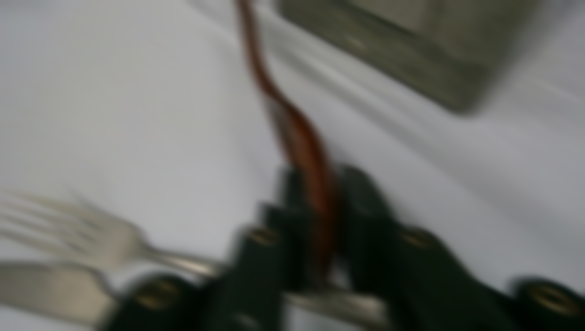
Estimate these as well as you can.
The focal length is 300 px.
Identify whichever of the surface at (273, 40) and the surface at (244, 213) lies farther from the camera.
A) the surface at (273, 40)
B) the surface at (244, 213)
A
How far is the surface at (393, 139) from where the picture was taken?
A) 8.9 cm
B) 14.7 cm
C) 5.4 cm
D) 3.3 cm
B
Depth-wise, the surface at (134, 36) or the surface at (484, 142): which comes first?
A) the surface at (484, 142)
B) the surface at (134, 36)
A
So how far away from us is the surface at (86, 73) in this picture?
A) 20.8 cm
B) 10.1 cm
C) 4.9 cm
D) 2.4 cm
A
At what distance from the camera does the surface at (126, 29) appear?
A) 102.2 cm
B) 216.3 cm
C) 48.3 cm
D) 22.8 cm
D
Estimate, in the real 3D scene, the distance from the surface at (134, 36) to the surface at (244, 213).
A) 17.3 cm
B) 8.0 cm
A
